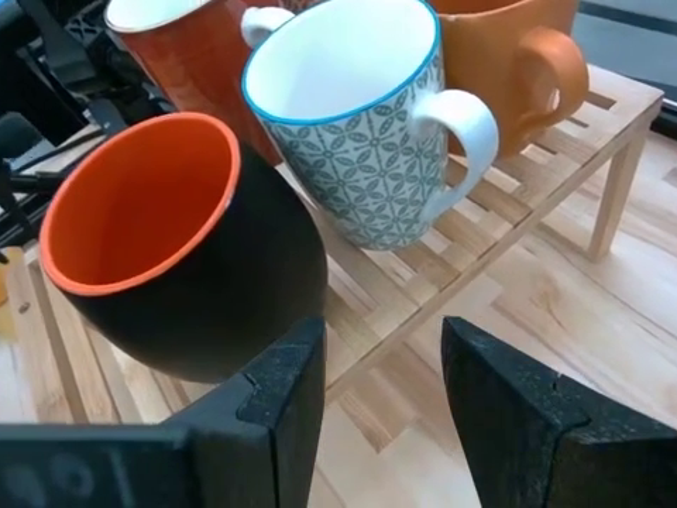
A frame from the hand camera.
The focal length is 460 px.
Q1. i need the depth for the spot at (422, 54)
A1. 19.2 cm

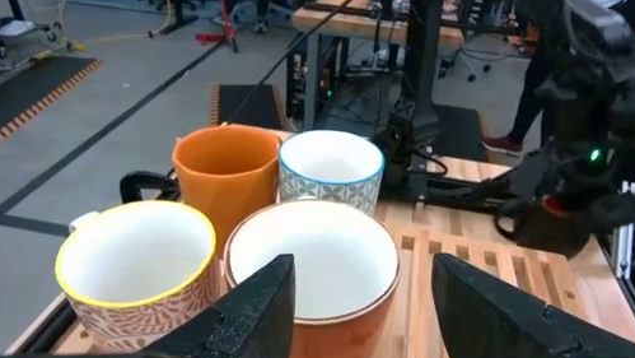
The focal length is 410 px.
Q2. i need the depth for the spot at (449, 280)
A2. 9.1 cm

